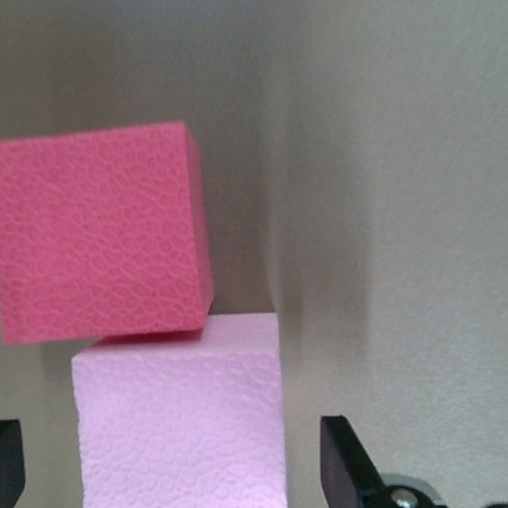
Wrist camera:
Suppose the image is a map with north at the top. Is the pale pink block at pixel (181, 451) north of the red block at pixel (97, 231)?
No.

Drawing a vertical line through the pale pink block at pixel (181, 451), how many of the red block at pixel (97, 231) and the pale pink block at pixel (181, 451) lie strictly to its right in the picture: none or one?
None.

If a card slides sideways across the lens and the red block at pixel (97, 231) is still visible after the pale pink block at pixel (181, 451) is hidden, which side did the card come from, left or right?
Right.

